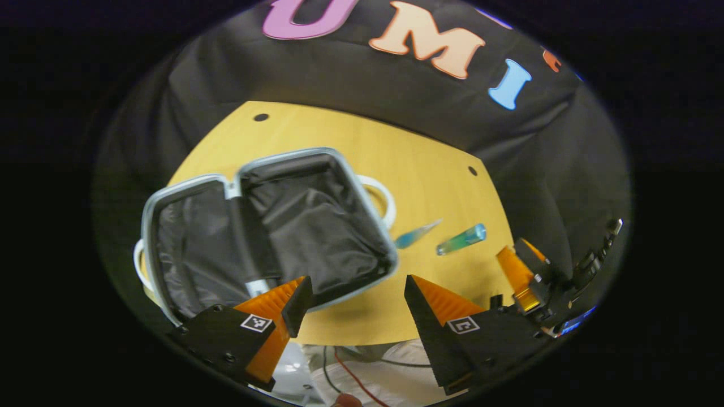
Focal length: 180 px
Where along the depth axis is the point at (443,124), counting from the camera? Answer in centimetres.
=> about 53.4 cm
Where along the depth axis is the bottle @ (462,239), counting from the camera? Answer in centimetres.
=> about 32.2 cm
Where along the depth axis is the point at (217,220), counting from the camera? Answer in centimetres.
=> about 22.8 cm
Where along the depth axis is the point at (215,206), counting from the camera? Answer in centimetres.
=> about 23.6 cm
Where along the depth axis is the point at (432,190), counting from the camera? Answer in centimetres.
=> about 48.4 cm
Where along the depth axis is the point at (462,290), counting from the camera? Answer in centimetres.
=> about 33.7 cm
